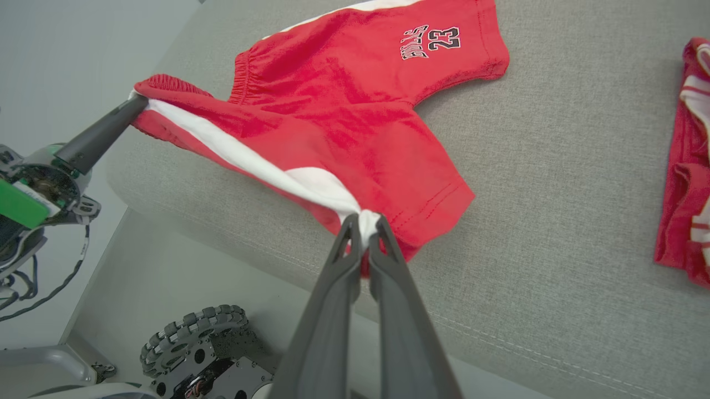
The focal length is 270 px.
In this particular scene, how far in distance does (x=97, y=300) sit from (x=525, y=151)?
1.225 m

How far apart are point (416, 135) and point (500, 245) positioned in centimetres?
10.9

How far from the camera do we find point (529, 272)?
8.05 inches

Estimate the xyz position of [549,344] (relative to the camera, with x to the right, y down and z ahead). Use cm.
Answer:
(14.5, 10.8, 19.7)

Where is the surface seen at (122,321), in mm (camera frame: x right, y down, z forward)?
(-705, 379, 812)

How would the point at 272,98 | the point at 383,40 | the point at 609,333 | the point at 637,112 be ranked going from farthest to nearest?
the point at 272,98
the point at 383,40
the point at 637,112
the point at 609,333

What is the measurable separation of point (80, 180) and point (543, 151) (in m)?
0.377

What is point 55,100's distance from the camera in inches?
25.38

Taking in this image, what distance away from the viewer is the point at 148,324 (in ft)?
2.572

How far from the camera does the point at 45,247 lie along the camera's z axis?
73.4cm

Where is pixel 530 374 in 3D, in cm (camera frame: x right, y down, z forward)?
(13.4, 13.4, 20.1)

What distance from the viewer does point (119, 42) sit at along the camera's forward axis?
738 mm

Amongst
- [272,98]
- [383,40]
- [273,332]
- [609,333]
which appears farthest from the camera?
[273,332]

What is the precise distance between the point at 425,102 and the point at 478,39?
77 millimetres

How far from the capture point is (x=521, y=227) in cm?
21.2

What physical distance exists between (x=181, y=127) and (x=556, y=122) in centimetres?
30.3

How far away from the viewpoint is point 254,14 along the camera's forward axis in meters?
0.416

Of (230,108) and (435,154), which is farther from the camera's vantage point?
(230,108)

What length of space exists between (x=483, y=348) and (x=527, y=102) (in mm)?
210

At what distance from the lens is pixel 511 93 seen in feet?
0.794

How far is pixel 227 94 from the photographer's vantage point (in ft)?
1.197

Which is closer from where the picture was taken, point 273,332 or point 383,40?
point 383,40
